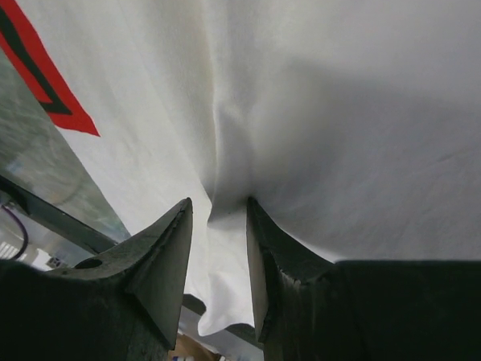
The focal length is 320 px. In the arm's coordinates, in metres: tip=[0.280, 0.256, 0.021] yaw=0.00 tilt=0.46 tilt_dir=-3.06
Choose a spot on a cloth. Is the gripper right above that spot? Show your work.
Cloth: at (317, 96)
Where the gripper would land: (221, 200)
Error right in the image ≈ 0.029 m
Error up in the image ≈ 0.067 m
Image right, in the arm's axes = (cos(yaw), sin(yaw)) = (cos(0.00), sin(0.00)) = (1.000, 0.000)
Image up, in the arm's axes = (-sin(yaw), cos(yaw)) = (0.000, 1.000)
Move = error right × image right + error up × image up = 0.029 × (1.000, 0.000) + 0.067 × (0.000, 1.000) = (0.029, 0.067) m
Target = tip + move = (0.280, 0.256) + (0.029, 0.067) = (0.309, 0.323) m
Length of the move = √(0.029² + 0.067²) = 0.073 m
Lined up (within 0.02 m)? 0.073 ≥ 0.02, so no
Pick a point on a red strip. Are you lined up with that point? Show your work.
Red strip: at (80, 121)
Where the gripper would land: (221, 200)
Error right in the image ≈ -0.089 m
Error up in the image ≈ 0.010 m
Image right, in the arm's axes = (cos(yaw), sin(yaw)) = (cos(0.00), sin(0.00)) = (1.000, 0.000)
Image up, in the arm's axes = (-sin(yaw), cos(yaw)) = (0.000, 1.000)
Move = error right × image right + error up × image up = -0.089 × (1.000, 0.000) + 0.010 × (0.000, 1.000) = (-0.089, 0.010) m
Target = tip + move = (0.280, 0.256) + (-0.089, 0.010) = (0.191, 0.266) m
Length of the move = √((-0.089)² + 0.010²) = 0.090 m
Lined up (within 0.02 m)? 0.090 ≥ 0.02, so no
